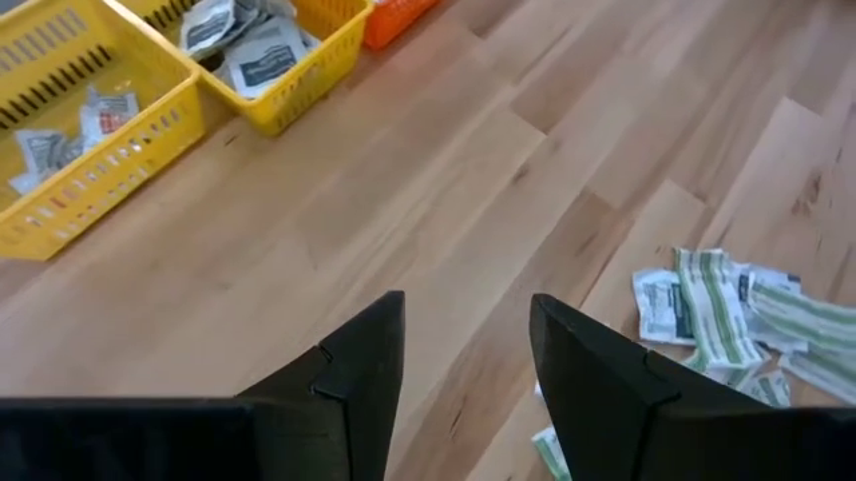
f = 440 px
Mirror this picture across its vertical midline: is the green-striped packet near (705, 266) now left or right of centre?
a) left
b) right
a)
Is the green-striped packet near (705, 266)'s pixel x-coordinate less than half the image width?
a) yes
b) no
b)
If the two vertical halves of the frame changed places, would the white-and-green strip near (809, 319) be found to the left of the centre line?
a) no
b) yes
b)
